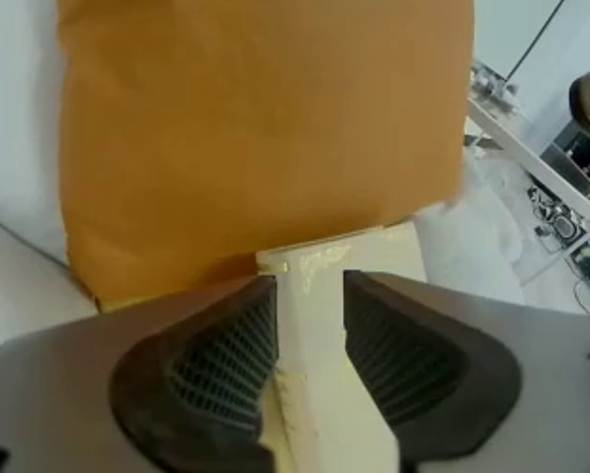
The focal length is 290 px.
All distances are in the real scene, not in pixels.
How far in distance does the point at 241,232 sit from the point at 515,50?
223.2 centimetres

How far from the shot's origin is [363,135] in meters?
0.239

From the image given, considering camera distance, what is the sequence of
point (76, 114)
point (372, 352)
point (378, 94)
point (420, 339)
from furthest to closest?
point (378, 94) > point (76, 114) > point (372, 352) > point (420, 339)

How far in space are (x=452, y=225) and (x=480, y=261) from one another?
0.071 metres

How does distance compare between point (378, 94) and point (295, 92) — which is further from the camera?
point (378, 94)

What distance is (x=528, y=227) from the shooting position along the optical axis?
4.720 feet

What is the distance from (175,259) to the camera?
0.218 m

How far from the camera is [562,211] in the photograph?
1439mm

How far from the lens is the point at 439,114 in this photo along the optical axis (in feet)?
1.002

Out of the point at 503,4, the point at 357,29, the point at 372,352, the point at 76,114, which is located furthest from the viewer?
the point at 503,4

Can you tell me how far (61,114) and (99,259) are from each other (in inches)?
4.33

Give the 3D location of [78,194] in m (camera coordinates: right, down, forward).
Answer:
(-0.153, -0.020, 0.179)

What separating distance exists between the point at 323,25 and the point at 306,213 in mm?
152

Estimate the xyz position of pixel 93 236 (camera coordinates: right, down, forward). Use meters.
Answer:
(-0.148, 0.008, 0.196)

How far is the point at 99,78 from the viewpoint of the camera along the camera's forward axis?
0.450 ft

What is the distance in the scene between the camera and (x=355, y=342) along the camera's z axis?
0.369 ft

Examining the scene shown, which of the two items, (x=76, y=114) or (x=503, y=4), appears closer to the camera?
(x=76, y=114)

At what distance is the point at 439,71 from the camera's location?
0.270 m

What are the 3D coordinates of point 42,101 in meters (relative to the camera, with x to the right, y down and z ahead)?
(-0.188, -0.082, 0.157)

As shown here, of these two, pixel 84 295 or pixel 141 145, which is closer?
pixel 141 145

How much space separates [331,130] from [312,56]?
0.204 ft

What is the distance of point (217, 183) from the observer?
192mm

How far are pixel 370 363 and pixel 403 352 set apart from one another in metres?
0.025
